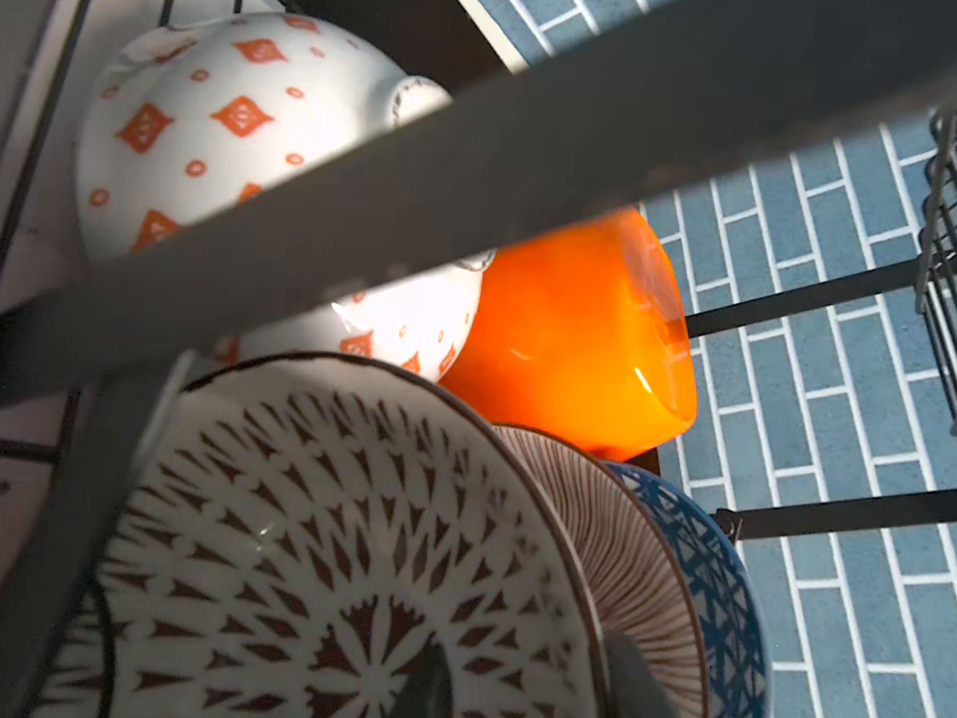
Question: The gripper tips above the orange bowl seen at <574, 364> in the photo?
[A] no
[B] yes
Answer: A

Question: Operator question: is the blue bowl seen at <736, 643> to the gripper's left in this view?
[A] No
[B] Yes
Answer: A

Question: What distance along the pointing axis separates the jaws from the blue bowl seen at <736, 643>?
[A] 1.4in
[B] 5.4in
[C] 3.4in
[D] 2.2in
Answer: D

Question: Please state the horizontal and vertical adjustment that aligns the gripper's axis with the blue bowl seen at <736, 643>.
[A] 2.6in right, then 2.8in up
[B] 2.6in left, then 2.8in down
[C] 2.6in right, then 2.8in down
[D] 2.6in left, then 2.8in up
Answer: C

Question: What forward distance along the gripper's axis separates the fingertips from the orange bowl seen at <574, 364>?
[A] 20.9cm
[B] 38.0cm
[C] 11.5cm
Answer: C

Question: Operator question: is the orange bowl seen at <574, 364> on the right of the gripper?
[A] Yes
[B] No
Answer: A

